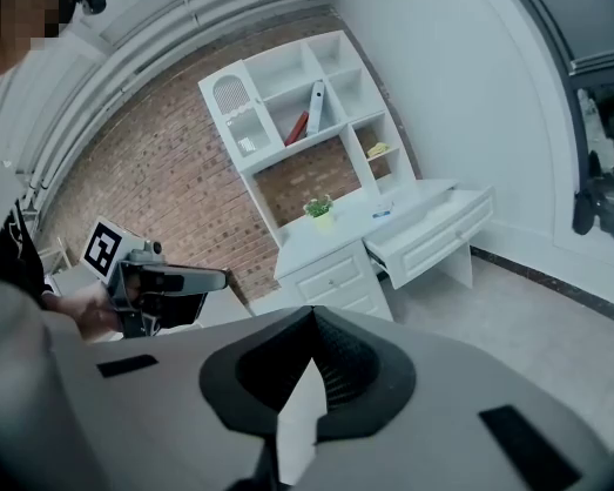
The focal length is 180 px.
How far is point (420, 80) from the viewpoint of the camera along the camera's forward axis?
708mm

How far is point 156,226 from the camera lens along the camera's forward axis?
128.3 centimetres

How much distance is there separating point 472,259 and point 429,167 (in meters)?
0.822

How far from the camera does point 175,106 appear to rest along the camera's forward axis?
3.234 feet

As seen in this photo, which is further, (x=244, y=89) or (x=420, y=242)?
(x=244, y=89)

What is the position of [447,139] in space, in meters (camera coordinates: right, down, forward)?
(0.913, -0.658, 0.824)

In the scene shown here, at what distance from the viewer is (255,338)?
69 millimetres

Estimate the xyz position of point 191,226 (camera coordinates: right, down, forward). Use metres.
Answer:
(-0.939, -0.136, 1.308)

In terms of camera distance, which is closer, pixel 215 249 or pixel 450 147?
pixel 450 147

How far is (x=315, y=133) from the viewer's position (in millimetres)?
890

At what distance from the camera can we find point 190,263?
1.406 m

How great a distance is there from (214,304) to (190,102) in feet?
5.020

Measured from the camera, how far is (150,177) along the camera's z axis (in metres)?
1.153

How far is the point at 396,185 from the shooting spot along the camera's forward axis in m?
1.099

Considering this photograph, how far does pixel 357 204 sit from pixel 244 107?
92.8cm

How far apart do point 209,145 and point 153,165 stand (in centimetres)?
55.7

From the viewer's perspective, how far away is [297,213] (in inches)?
52.69

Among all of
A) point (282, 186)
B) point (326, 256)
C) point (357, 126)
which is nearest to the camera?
point (326, 256)

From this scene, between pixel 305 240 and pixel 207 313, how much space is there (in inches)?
29.26

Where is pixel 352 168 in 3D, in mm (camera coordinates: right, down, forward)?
(353, -589, 1255)

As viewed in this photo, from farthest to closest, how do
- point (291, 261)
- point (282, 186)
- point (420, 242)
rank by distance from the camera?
point (282, 186) > point (291, 261) > point (420, 242)

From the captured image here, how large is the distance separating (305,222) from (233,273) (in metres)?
0.752
